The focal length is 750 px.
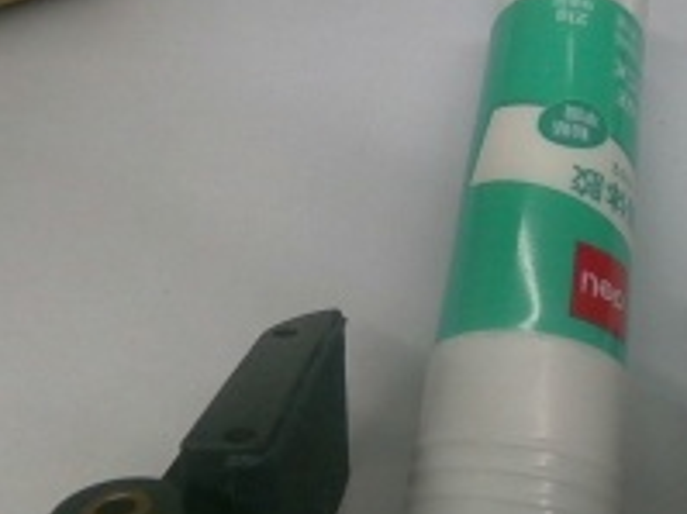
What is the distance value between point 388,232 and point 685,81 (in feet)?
0.200

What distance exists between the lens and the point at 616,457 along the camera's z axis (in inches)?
3.28

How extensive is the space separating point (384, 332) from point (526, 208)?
0.032 m

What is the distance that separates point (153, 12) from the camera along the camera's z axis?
154 mm

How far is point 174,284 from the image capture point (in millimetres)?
124

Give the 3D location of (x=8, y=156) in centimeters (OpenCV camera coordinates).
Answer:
(-5.7, -1.7, 14.1)

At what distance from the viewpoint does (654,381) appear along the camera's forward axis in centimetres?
10.4

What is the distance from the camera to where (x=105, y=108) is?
5.65 inches

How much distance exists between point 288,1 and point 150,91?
0.104 ft

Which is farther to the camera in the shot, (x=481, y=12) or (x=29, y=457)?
(x=481, y=12)

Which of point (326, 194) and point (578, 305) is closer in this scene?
point (578, 305)

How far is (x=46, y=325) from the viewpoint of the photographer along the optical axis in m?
0.123

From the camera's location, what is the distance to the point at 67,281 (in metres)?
0.127

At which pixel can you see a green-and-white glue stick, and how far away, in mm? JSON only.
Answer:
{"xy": [554, 229], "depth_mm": 91}

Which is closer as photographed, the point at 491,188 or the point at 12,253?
the point at 491,188

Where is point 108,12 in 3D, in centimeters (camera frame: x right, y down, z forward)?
(-4.4, -4.7, 15.5)

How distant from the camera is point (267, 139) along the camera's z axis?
13.5 centimetres

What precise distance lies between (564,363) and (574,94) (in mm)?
39
